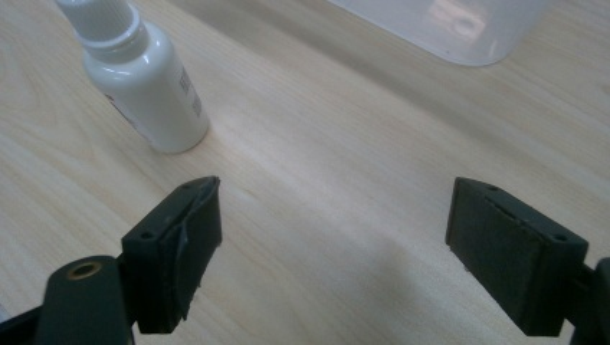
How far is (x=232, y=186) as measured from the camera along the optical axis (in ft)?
0.465

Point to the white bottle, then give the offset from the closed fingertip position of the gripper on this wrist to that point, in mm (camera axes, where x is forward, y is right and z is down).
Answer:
[143, 82], offset (-8, -63, -37)

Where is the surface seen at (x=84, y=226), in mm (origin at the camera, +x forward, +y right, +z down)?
(135, -96, 24)

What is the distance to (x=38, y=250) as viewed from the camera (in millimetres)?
131

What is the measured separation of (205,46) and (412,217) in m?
0.141

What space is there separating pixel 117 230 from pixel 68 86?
0.088m

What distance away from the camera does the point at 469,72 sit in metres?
0.165

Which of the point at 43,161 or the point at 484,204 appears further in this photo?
the point at 43,161

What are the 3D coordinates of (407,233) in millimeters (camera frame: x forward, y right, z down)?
(132, 44, 26)

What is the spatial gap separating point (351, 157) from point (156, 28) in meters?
0.094

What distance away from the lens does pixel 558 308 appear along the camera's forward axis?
0.214 ft

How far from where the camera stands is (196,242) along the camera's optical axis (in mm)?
77

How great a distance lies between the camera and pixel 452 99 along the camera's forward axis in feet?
0.520

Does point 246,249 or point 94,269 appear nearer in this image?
point 94,269

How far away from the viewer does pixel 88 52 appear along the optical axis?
97 mm

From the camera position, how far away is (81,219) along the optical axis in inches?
5.37

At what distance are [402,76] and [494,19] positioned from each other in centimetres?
7.2

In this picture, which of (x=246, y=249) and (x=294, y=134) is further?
(x=294, y=134)
